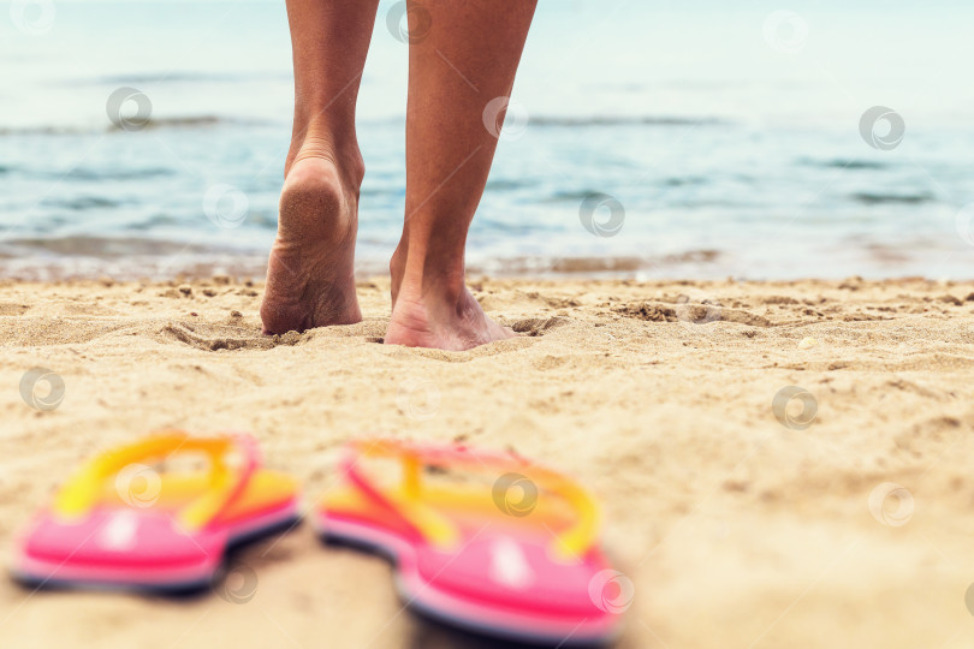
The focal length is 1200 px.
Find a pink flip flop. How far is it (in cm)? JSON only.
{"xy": [154, 518], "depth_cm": 73.1}
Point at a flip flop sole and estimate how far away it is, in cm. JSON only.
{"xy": [150, 576], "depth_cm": 69.6}
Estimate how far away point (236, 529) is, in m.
0.734
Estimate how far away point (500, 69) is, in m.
1.072
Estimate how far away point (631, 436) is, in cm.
85.9
